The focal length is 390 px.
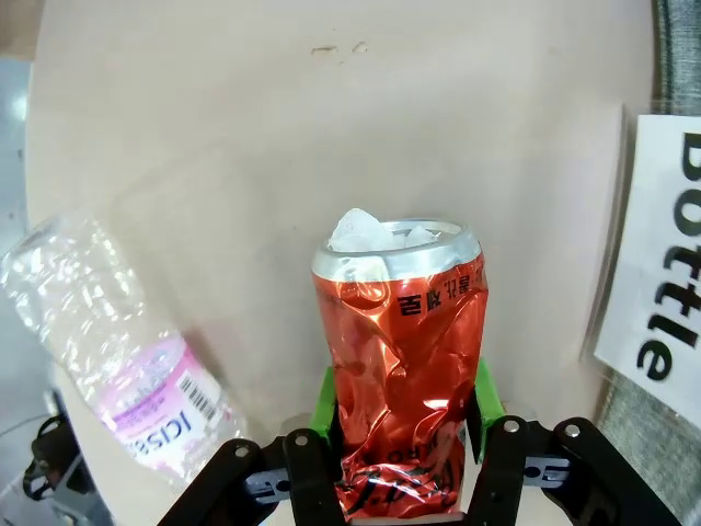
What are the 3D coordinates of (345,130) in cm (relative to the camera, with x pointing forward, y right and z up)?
(14.5, -0.5, 5.9)

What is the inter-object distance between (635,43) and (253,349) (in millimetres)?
226

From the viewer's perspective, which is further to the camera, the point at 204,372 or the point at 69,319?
the point at 204,372

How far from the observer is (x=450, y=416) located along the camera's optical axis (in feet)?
0.377

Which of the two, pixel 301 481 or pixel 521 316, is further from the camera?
pixel 521 316

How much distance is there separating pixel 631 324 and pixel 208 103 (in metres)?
0.198

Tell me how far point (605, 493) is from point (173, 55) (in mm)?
214

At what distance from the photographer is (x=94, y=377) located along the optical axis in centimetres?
13.1

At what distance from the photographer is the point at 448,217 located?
152 millimetres

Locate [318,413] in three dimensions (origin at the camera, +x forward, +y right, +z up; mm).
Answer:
(121, -13, -41)

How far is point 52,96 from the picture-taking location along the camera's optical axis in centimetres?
14.7

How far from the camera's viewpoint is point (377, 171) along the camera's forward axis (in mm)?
149

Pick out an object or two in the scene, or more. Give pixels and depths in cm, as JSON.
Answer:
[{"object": "pink label", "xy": [164, 403], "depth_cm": 13.8}, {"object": "red can", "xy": [404, 351], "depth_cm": 10.5}]

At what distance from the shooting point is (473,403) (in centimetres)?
12.0

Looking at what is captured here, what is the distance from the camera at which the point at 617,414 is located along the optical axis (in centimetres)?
15.6

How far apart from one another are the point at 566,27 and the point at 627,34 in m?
0.032

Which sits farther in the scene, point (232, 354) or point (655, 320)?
point (232, 354)

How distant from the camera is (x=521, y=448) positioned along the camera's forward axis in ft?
0.290
